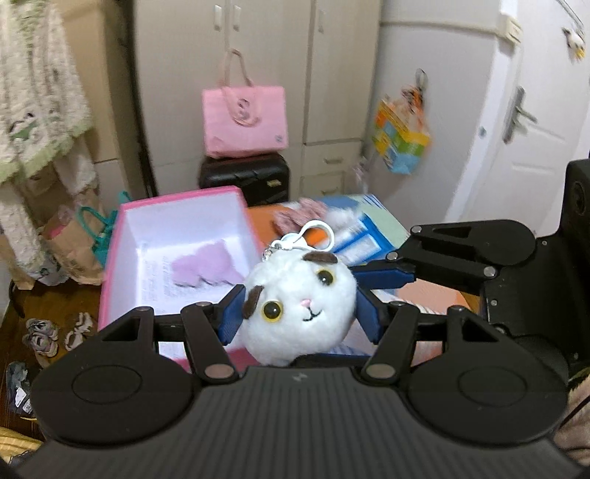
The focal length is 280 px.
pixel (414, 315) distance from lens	9.1 centimetres
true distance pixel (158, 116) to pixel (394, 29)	109.6 centimetres
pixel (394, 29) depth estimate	96.3 centimetres
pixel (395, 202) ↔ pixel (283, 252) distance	119.3 centimetres
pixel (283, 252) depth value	15.5 centimetres
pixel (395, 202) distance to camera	124.3 centimetres
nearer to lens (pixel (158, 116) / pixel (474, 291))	pixel (474, 291)
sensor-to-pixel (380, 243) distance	42.8 centimetres
